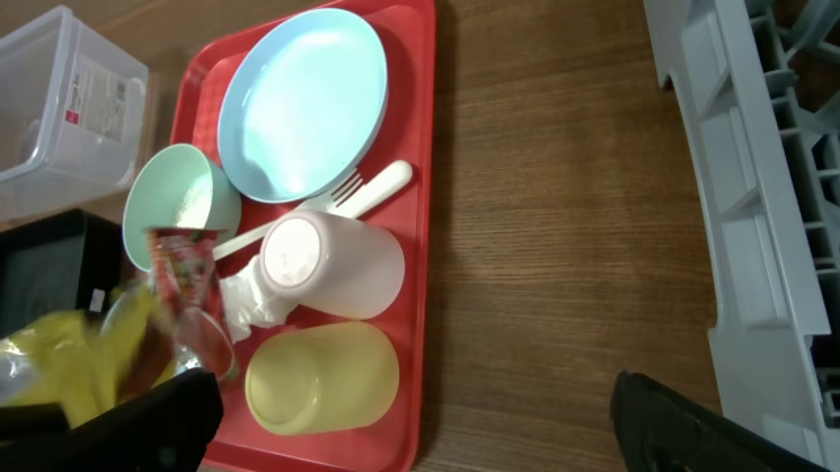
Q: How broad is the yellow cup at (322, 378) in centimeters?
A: 6.0 cm.
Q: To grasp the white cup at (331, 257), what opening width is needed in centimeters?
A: 6.3 cm.
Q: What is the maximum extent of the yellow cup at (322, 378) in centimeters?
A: 10.1 cm.
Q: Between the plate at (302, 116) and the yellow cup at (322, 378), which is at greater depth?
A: The plate.
